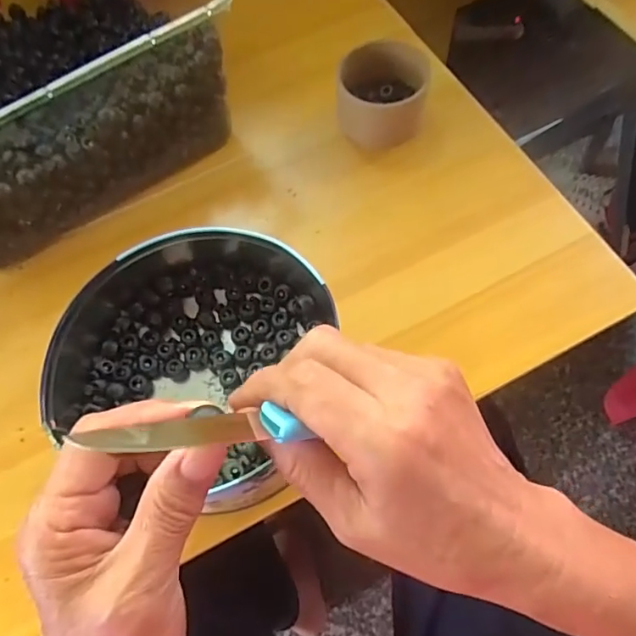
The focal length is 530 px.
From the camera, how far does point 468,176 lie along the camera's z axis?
481mm

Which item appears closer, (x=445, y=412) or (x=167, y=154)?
(x=445, y=412)

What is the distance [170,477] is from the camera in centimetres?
20.1

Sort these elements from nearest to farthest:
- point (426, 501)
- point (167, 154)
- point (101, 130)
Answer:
point (426, 501)
point (101, 130)
point (167, 154)

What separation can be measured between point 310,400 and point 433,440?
4.8cm

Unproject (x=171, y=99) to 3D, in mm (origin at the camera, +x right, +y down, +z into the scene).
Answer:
(-121, -180, 436)

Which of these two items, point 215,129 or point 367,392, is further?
point 215,129

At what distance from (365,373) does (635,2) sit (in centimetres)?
60.1

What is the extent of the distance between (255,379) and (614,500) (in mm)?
847

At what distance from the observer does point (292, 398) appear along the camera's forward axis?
205mm

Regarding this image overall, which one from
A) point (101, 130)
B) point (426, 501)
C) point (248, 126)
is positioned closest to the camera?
point (426, 501)

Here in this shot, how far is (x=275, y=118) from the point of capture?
54.2cm

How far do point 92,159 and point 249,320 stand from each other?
179 millimetres

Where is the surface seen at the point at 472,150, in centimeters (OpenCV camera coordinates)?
(14.4, -15.6, 49.3)

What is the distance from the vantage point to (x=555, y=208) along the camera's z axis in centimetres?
45.9

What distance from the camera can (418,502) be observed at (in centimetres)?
19.2

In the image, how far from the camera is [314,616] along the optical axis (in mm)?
805

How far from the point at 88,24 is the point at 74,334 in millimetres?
352

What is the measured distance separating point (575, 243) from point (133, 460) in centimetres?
38.3

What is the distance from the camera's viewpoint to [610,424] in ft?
2.94

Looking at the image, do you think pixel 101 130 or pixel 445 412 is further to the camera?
pixel 101 130

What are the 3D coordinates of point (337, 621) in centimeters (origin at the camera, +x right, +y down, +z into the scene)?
(2.9, 45.9, 80.1)

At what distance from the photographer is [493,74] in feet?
4.38
